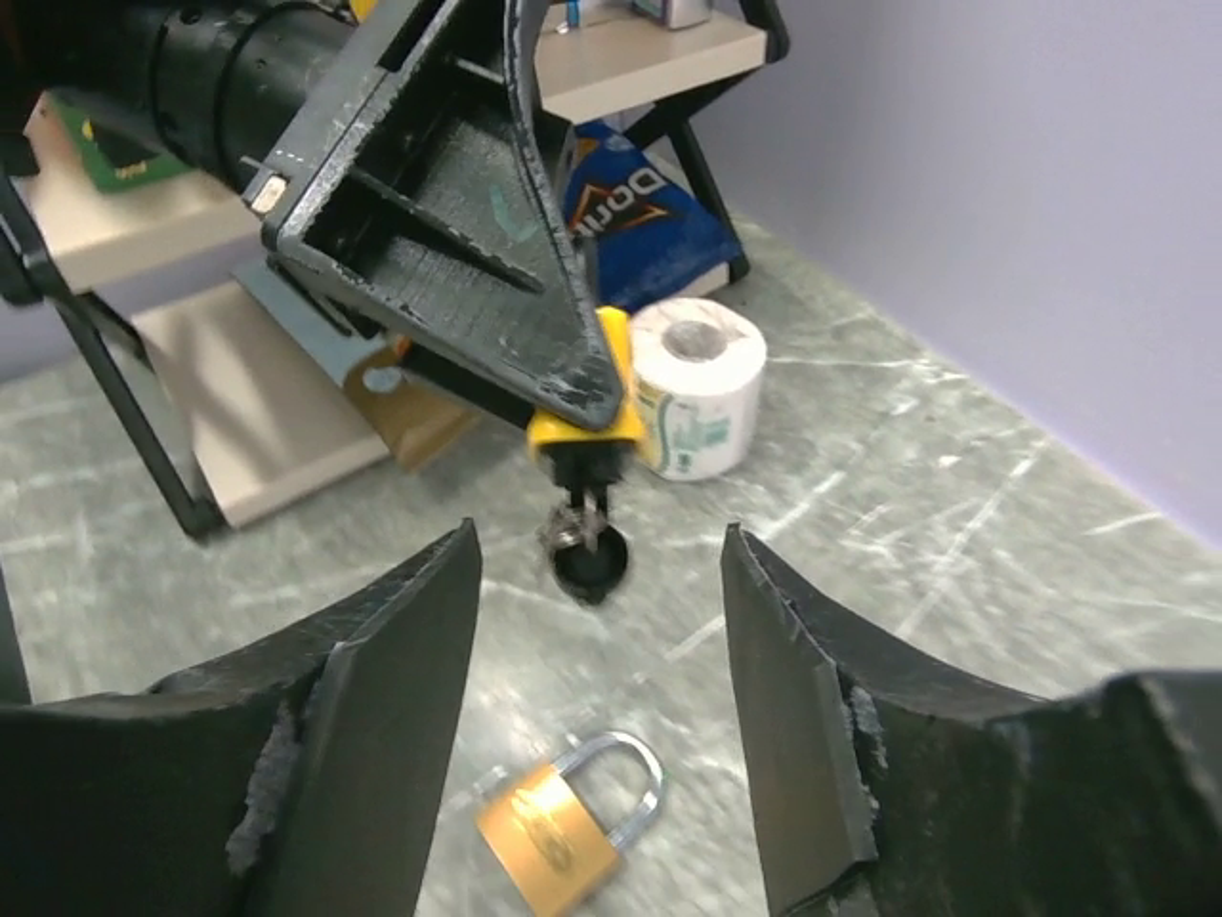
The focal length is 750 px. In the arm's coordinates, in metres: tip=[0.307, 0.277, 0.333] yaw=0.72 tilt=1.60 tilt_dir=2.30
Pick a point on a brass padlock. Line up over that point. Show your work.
Brass padlock: pixel (558, 854)
Spot straight below the gripper: (606, 896)
Gap right in the picture ≈ -0.027 m
Gap up in the picture ≈ 0.015 m
Picture right, in the arm's axes = (cos(yaw), sin(yaw)) = (cos(0.72), sin(0.72)) = (0.752, 0.659)
Picture up, in the arm's axes = (-sin(yaw), cos(yaw)) = (-0.659, 0.752)
Move = gap right × picture right + gap up × picture up = -0.027 × (0.752, 0.659) + 0.015 × (-0.659, 0.752) = (-0.030, -0.007) m
Goal = tip + move = (0.307, 0.277) + (-0.030, -0.007) = (0.277, 0.270) m
Distance to move = √((-0.030)² + (-0.007)²) = 0.031 m
Lined up to begin with (within 0.02 m)? 0.031 ≥ 0.02, so no
